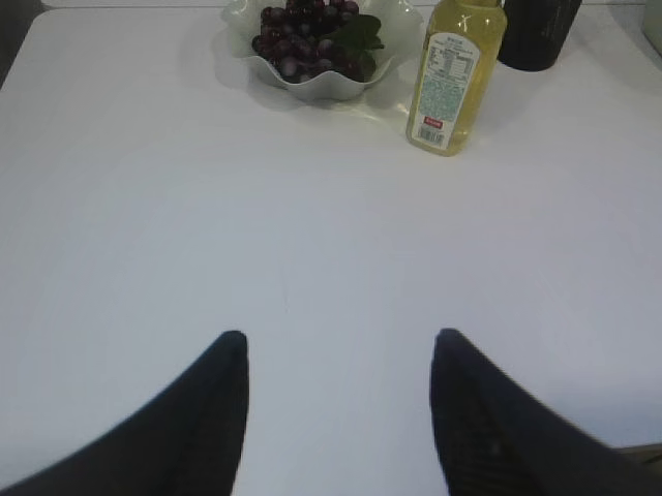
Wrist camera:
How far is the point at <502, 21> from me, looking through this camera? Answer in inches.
About 14.9 inches.
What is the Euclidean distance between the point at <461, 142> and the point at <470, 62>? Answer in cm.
About 8.9 centimeters.
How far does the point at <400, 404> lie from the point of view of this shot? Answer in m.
About 0.336 meters.
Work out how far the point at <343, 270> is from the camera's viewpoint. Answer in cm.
About 40.1 centimeters.
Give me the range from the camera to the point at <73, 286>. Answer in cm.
About 38.1 centimeters.
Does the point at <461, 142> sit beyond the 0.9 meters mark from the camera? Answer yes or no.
No.
